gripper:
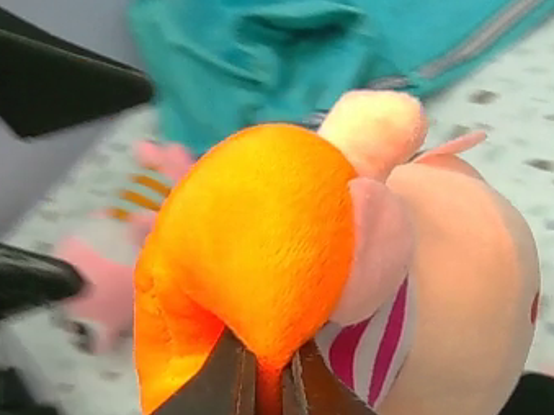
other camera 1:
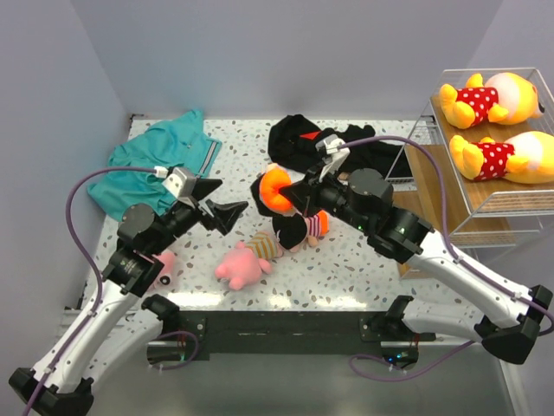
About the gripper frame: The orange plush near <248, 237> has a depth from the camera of 0.124 m.
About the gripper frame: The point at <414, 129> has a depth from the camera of 0.172 m.
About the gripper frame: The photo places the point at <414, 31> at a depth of 0.619 m.
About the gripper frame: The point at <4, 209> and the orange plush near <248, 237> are 0.698 m apart.
